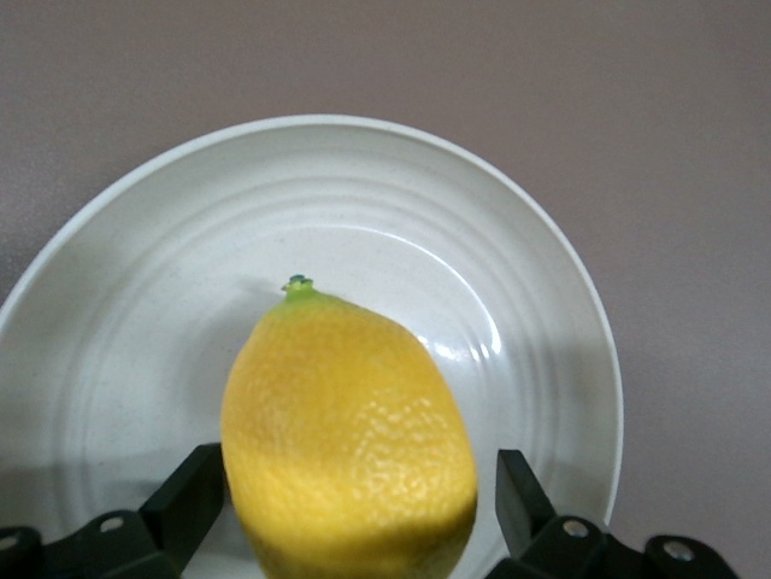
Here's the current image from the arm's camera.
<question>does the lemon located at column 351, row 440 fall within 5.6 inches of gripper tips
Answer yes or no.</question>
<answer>Yes.</answer>
